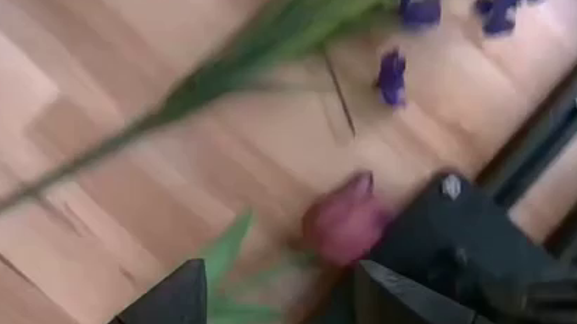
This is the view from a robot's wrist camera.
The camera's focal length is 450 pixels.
Operator: Project the centers of the green leaf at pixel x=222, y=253 and the pink bud onto the image's horizontal axis. Which end of the resulting interval, left or right, comes from the green leaf?
Robot: left
Operator: If the pink bud tows the green leaf behind it, which way is the pair heading in the image, right or left?
Robot: right
